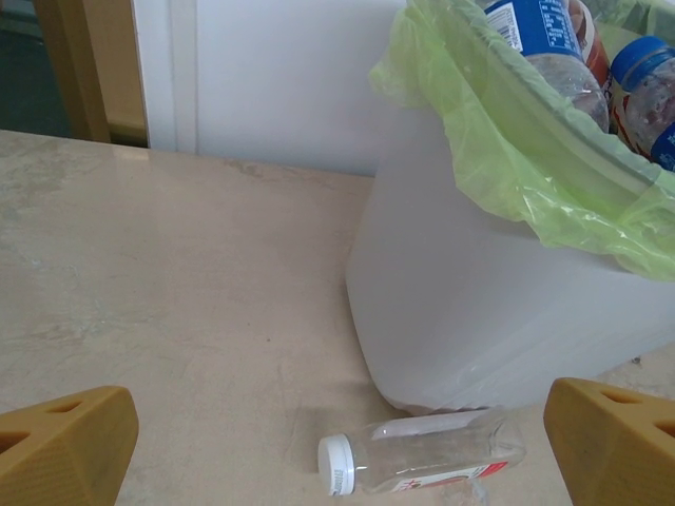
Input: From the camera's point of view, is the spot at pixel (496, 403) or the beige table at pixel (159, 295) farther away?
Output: the beige table at pixel (159, 295)
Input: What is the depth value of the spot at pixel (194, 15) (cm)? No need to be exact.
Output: around 43 centimeters
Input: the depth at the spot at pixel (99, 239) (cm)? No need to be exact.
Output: around 42 centimeters
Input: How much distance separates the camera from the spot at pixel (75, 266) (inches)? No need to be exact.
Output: around 16 inches
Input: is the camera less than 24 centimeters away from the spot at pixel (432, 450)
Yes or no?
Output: no
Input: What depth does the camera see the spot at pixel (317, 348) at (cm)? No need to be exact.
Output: around 40 centimeters
